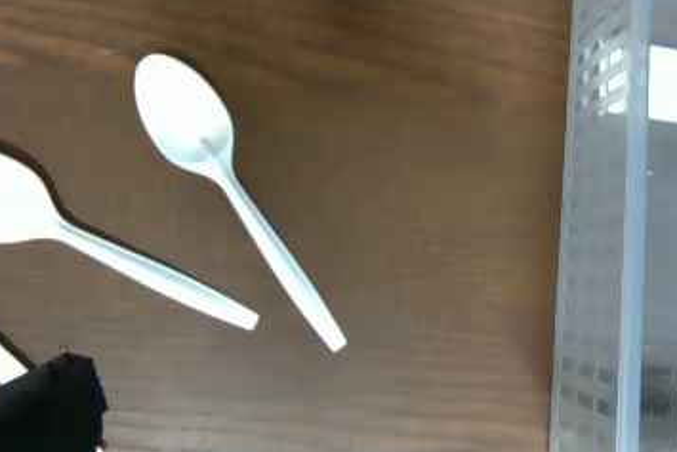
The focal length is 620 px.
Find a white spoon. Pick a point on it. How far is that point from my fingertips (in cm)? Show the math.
Where the fingertips would meet: pixel (378, 390), depth: about 9.5 cm
White spoon: pixel (185, 119), depth: about 30.6 cm
Ahead = object depth - fingertip depth = 30.6 - 9.5 = 21.1 cm
Right of the fingertips: about -9.7 cm
Down from the fingertips: about -5.9 cm
Distance = sqrt(ahead^2 + right^2 + down^2) = sqrt(21.1^2 + (-9.7)^2 + (-5.9)^2) = 24.0 cm
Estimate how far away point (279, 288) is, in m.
0.306
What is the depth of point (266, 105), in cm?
32.0
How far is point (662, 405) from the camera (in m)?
0.334
